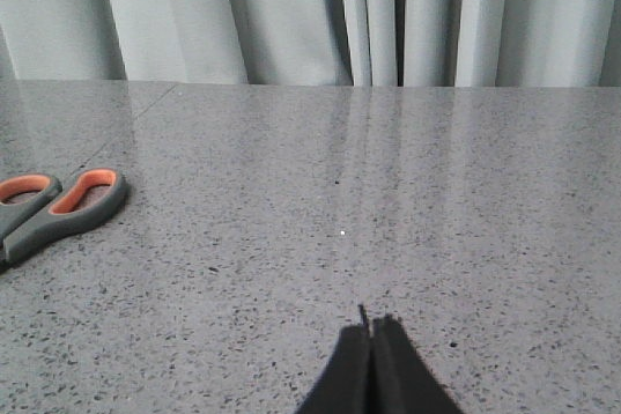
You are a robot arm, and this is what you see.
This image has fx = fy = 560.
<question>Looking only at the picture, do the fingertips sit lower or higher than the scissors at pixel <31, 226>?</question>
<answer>Lower.</answer>
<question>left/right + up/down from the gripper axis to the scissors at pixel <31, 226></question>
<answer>0.179 metres left / 0.043 metres down.</answer>
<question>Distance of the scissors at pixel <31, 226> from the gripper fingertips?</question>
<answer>Around 0.261 metres.</answer>
